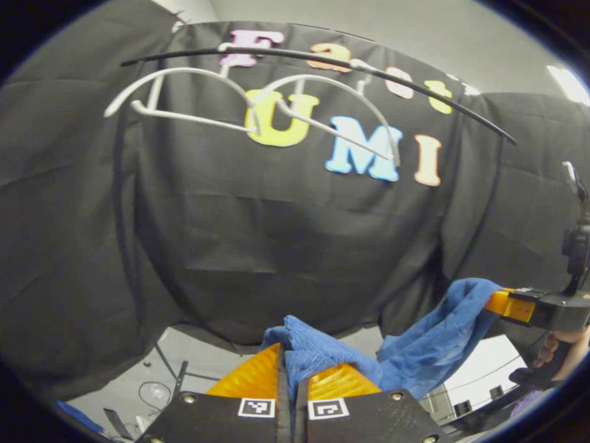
- Could you estimate how far the spot at (246, 64) is from the camera? Report lengths in inches.
- Roughly 35.0 in from the viewpoint.
- Give me the depth of the spot at (260, 152). Report lengths in inches.
- I'd say 38.1 in.
- What is the depth value of the spot at (224, 89)? Report lengths in inches.
- Looks like 36.1 in.
- Please compute the straight-line distance between the spot at (211, 258) and the spot at (396, 306). Report lengths in inches.
- That's roughly 44.1 in.
- Let me know the depth of the spot at (396, 306). Report lengths in inches.
- About 47.8 in.
- Quick one: depth of the spot at (277, 207)? Report lengths in inches.
- The spot at (277, 207) sits about 38.7 in away.
- Along the viewing direction, how far away is the spot at (468, 211)? Report lengths in inches.
- Depth: 38.1 in.
- what is distance of the spot at (211, 258) to the camera
Report lengths in inches.
- The spot at (211, 258) sits about 41.5 in away.
